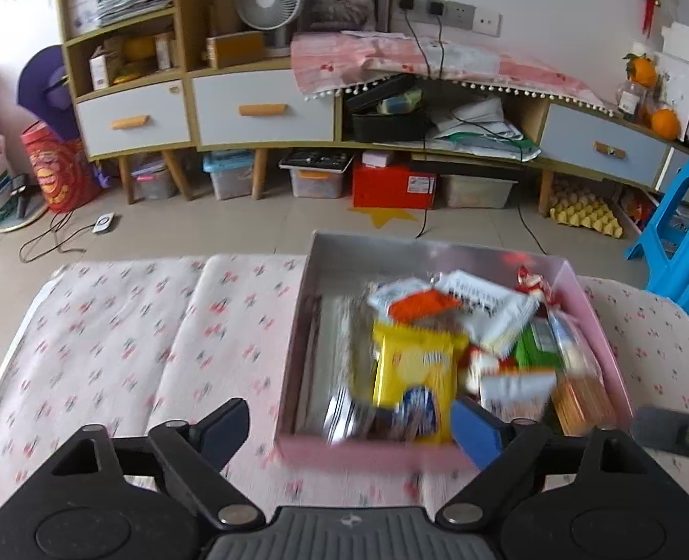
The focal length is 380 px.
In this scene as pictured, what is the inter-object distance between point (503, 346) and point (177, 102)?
0.976 meters

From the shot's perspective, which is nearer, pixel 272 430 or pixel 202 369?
pixel 272 430

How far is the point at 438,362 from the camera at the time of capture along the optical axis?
0.238 meters

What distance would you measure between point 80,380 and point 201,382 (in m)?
0.118

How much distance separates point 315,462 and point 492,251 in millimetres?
243

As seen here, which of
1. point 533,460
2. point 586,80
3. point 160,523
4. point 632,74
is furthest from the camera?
point 586,80

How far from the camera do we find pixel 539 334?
258mm

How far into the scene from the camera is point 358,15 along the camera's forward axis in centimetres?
92.3

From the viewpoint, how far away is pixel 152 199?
111.6 cm

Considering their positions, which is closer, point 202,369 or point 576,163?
point 202,369

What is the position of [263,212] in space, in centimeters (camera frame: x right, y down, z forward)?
(-23.0, -19.5, 105.9)

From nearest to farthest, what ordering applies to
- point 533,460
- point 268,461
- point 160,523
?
point 160,523 < point 533,460 < point 268,461

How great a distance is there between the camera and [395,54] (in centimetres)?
81.0

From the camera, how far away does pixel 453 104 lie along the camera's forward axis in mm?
947

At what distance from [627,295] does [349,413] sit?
384mm

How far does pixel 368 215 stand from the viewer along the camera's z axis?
1.046 metres

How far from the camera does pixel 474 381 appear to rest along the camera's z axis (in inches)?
9.28

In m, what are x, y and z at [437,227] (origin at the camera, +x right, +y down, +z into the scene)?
(0.252, -0.146, 1.010)

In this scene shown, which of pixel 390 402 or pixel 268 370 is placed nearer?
pixel 390 402

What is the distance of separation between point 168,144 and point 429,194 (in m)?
0.747

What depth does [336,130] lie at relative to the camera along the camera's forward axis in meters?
0.928

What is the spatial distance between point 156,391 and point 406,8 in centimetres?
113.2

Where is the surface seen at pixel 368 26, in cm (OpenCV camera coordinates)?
(6.8, -75.3, 94.7)
